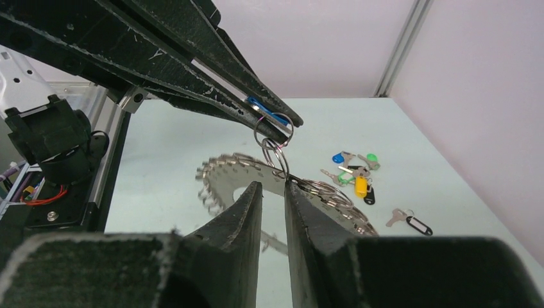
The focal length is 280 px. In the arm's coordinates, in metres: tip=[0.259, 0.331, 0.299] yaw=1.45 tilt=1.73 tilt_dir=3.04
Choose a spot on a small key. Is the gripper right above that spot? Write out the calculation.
Small key: pixel (399, 215)
Spot straight below the gripper: (273, 186)
Error right in the picture ≈ 0.272 m
Error up in the picture ≈ 0.205 m (measured in the arm's xy plane; from this camera angle, the point appears below the landing spot)
Picture right, in the arm's axes = (cos(yaw), sin(yaw)) = (cos(1.45), sin(1.45)) = (0.121, 0.993)
Picture up, in the arm's axes = (-sin(yaw), cos(yaw)) = (-0.993, 0.121)
Move = error right × picture right + error up × picture up = 0.272 × (0.121, 0.993) + 0.205 × (-0.993, 0.121) = (-0.171, 0.295) m
Goal = tip + move = (0.259, 0.331) + (-0.171, 0.295) = (0.088, 0.626) m
Distance to move = √((-0.171)² + 0.295²) = 0.341 m
Lined up (within 0.02 m)? 0.341 ≥ 0.02, so no
